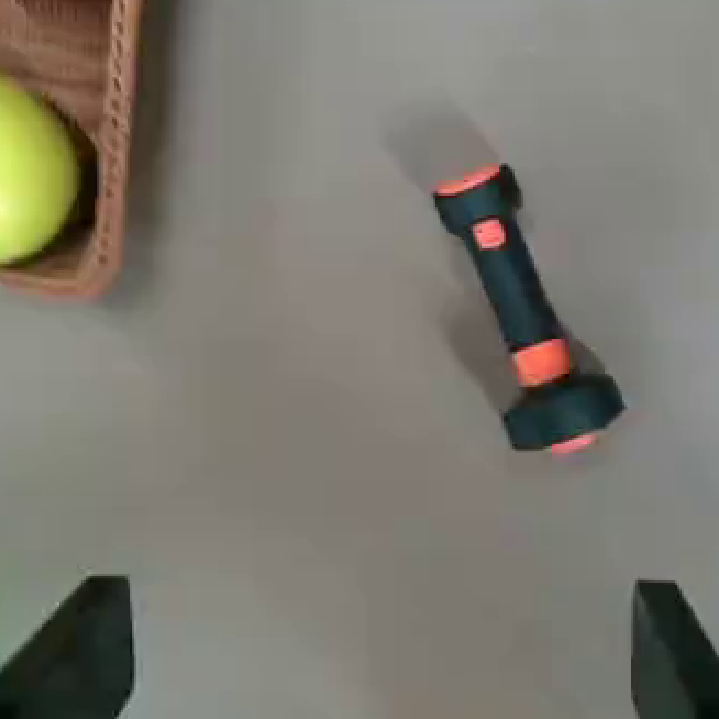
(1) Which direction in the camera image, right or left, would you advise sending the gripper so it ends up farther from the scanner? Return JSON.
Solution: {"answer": "left"}
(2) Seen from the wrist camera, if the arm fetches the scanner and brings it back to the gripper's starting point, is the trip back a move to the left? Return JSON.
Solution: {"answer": "yes"}
